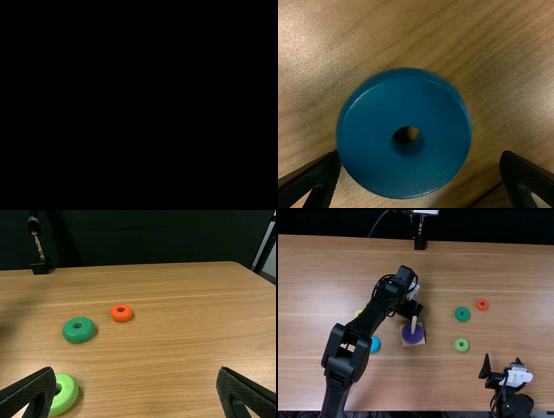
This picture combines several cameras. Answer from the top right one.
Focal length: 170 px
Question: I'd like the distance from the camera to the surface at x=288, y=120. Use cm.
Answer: Roughly 8.8 centimetres from the viewpoint.

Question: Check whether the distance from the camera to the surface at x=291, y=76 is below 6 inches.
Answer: Yep

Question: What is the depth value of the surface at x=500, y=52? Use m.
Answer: Close to 0.095 metres.

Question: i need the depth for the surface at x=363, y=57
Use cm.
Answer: Around 8.6 centimetres.

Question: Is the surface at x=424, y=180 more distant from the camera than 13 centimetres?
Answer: Nope

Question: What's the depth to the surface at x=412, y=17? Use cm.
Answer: Roughly 8.4 centimetres.

